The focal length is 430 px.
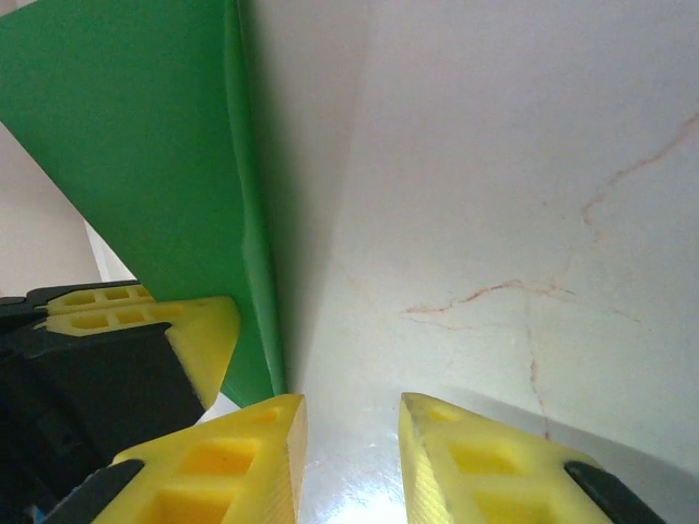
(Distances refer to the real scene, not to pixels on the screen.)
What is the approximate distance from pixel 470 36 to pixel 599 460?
0.087 m

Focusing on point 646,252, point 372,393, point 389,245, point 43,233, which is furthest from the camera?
point 43,233

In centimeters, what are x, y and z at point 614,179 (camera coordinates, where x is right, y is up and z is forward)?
(4.3, 1.3, 6.9)

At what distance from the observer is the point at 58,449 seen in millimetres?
126

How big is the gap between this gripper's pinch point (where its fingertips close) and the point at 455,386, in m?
0.031

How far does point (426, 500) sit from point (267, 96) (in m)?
0.126

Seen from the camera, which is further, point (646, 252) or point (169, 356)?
point (169, 356)

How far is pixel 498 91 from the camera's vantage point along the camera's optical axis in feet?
0.263

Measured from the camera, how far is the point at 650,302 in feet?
0.229

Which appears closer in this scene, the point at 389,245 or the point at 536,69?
the point at 536,69

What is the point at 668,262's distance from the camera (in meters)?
0.066

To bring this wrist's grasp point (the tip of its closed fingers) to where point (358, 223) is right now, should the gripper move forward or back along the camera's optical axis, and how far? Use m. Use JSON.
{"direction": "forward", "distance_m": 0.029}

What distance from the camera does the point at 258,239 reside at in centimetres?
15.8

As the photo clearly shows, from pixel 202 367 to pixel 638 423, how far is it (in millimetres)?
122

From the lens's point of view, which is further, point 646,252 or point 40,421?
point 40,421

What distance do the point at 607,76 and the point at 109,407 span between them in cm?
14.7

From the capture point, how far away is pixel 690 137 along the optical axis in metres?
0.060

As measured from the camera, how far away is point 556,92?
0.072m

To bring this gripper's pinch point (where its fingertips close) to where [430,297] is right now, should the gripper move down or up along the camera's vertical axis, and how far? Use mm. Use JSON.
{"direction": "up", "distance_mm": 25}

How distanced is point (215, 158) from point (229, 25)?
0.041 meters

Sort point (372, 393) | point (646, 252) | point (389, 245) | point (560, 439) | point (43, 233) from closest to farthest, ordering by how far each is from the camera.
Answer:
point (646, 252)
point (560, 439)
point (389, 245)
point (372, 393)
point (43, 233)

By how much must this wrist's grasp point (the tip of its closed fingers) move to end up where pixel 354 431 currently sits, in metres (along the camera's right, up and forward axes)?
(0.001, -0.029, 0.065)

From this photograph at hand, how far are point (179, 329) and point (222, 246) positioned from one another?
0.034 meters

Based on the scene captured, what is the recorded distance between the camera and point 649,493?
7.8 centimetres

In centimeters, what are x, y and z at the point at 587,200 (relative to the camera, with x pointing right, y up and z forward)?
(4.1, 1.1, 7.3)

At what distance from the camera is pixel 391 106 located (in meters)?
0.102

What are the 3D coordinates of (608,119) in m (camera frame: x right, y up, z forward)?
(0.041, 0.023, 0.067)
